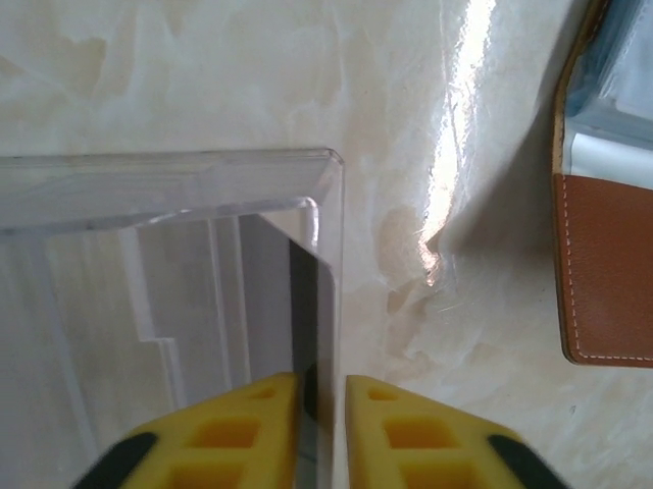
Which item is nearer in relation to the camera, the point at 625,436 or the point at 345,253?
the point at 345,253

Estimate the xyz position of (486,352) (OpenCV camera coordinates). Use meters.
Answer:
(0.069, 0.043, 0.165)

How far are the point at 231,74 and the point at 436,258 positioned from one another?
0.09 metres

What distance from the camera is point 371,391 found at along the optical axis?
8.1 centimetres

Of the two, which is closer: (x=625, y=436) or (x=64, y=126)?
(x=64, y=126)

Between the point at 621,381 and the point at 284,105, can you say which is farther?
the point at 621,381

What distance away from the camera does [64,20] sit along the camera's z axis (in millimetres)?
94

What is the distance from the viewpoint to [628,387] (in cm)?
19.5

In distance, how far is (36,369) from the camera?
12.3cm

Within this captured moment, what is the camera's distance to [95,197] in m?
0.11

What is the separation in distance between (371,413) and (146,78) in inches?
3.76

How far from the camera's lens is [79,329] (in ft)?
0.40

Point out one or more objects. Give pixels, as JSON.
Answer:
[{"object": "clear tray", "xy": [204, 168]}]

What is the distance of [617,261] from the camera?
0.403 ft

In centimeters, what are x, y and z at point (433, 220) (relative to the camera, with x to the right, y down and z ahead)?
(3.8, -0.9, 13.6)

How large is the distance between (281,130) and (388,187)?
0.126 feet

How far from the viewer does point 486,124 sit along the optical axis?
0.13 meters

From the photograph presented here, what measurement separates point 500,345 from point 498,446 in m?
0.12
